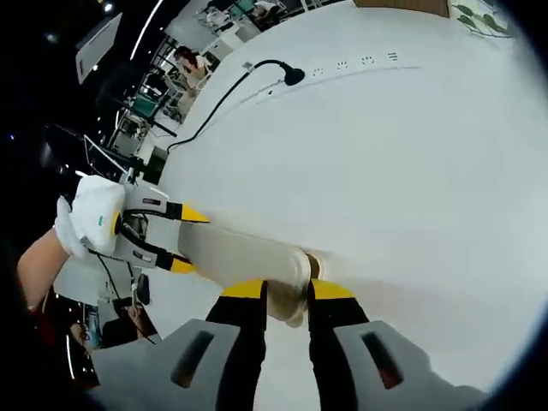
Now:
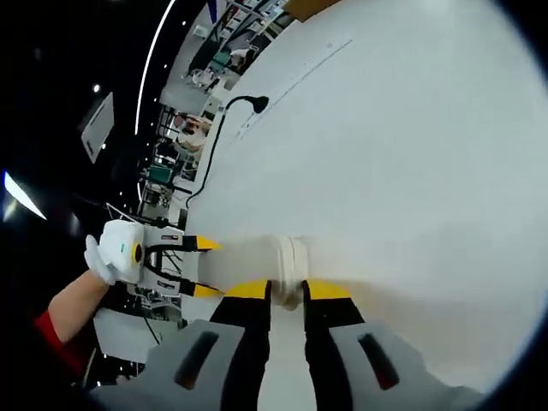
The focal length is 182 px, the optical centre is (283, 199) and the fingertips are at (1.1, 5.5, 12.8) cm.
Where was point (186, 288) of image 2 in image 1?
[163, 260]
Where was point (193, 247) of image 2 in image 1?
[177, 217]
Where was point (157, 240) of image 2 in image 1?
[138, 203]
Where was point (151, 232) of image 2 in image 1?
[132, 195]
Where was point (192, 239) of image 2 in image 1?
[177, 207]
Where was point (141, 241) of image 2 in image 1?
[121, 209]
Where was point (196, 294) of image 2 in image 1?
[173, 269]
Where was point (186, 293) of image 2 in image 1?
[162, 267]
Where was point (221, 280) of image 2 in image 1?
[205, 259]
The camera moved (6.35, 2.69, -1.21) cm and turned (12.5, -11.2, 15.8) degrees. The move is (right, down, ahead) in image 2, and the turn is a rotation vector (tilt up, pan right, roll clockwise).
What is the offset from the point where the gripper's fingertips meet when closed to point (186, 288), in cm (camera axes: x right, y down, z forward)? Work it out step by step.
Match in image 1: (163, 260)
Lens distortion: too large to triangulate
Depth ≈ 20.9 cm
Right of the camera ≈ -13.9 cm
Down from the camera ≈ 12.6 cm
Offset = (right, down, depth) - fingertips = (-13.9, 12.6, 20.9) - (1.1, 5.5, 12.8) = (-15.0, 7.1, 8.1) cm
Between the fingers? no
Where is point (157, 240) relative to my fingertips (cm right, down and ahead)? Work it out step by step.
Match in image 1: (138, 203)
Lens distortion: too large to triangulate
Depth ≈ 21.2 cm
Right of the camera ≈ -18.2 cm
Down from the camera ≈ 5.9 cm
Offset = (right, down, depth) - fingertips = (-18.2, 5.9, 21.2) - (1.1, 5.5, 12.8) = (-19.3, 0.4, 8.4) cm
Between the fingers? no
